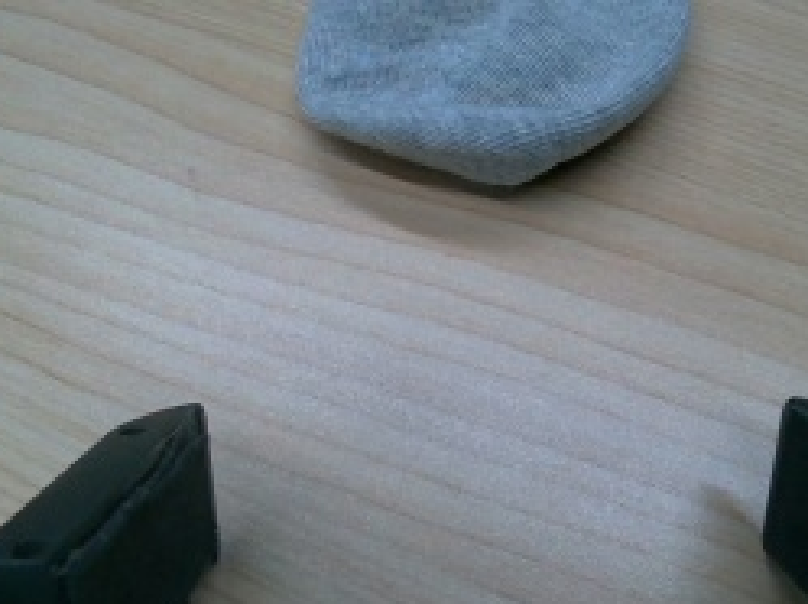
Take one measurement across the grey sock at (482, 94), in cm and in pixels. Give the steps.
Physical size ≈ 7.1 cm
Endpoints: (300, 94), (660, 94)
Size in the image = 660 − 300 = 360 px
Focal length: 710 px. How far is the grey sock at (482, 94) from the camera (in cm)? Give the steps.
Distance = focal length × physical size / size in the image = 710 × 7.1 / 360 = 14.0 cm
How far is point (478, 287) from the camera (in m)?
0.12
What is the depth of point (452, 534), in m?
0.10
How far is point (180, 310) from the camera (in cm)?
12.2
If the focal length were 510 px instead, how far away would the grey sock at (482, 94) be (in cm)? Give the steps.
Distance = focal length × physical size / size in the image = 510 × 7.1 / 360 = 10.1 cm
